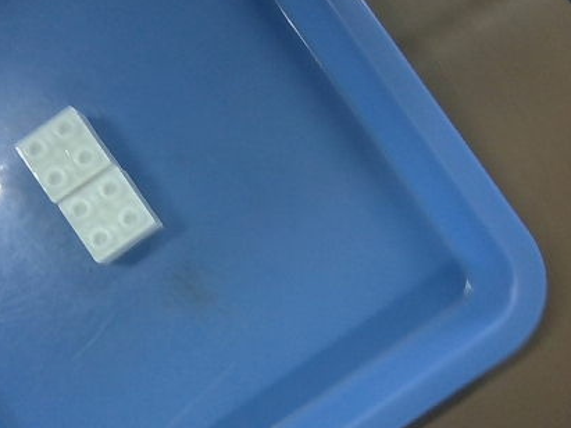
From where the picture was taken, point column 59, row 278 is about 30.0 cm away.
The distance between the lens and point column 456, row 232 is 29.3 cm.
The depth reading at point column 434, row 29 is 30.9 cm.
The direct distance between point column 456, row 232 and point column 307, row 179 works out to 7.2 cm.
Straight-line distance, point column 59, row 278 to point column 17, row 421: 6.9 cm.
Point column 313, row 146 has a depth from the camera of 30.4 cm.
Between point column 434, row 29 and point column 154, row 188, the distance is 15.2 cm.
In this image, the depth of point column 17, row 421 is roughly 29.4 cm.
